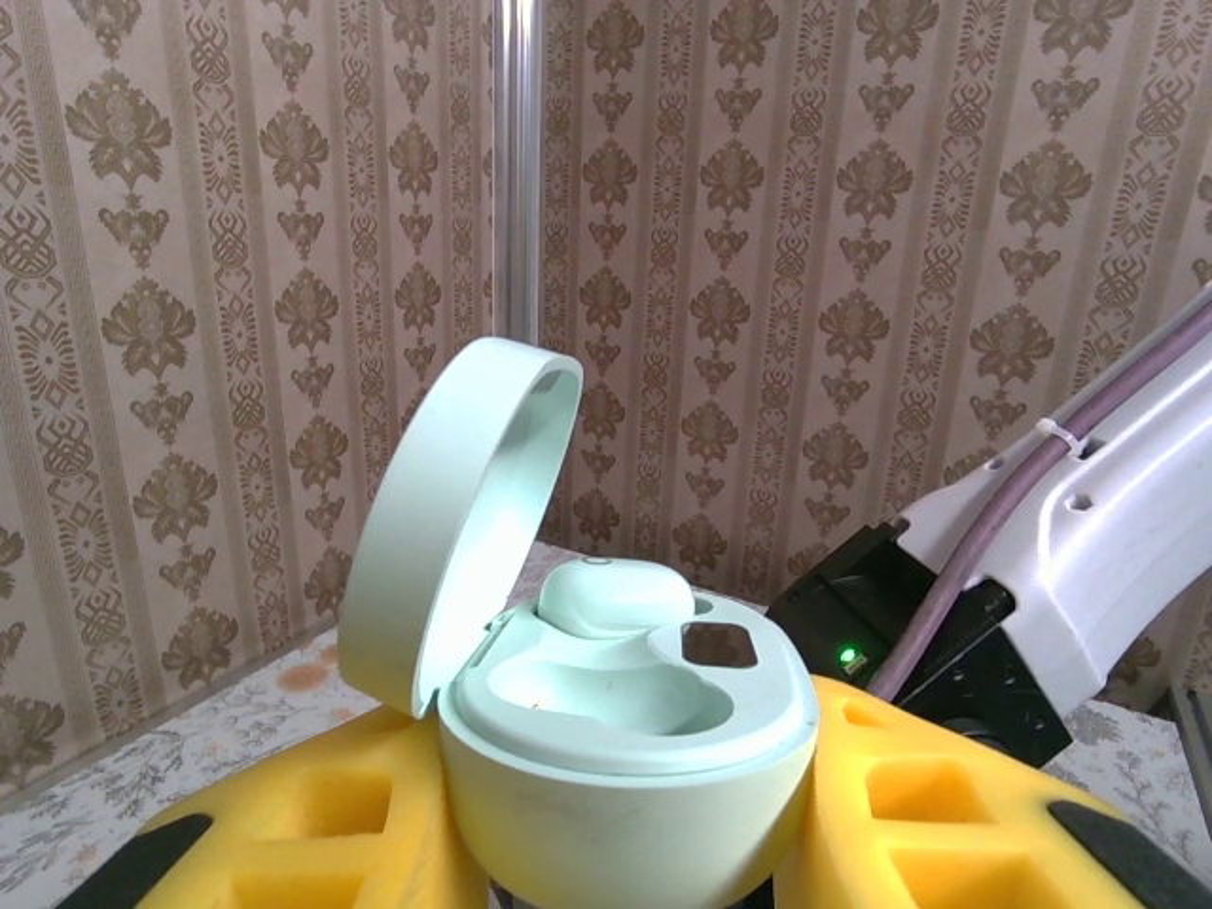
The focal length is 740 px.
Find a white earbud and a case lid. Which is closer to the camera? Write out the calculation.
White earbud: at (595, 597), depth: about 8.6 cm
Case lid: at (474, 472), depth: about 6.1 cm
Compare the depths: 6.1 < 8.6
Answer: case lid
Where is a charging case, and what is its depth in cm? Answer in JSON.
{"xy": [629, 771], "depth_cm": 6.0}
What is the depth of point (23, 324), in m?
0.47
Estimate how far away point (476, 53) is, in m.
0.78
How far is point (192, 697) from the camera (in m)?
0.62
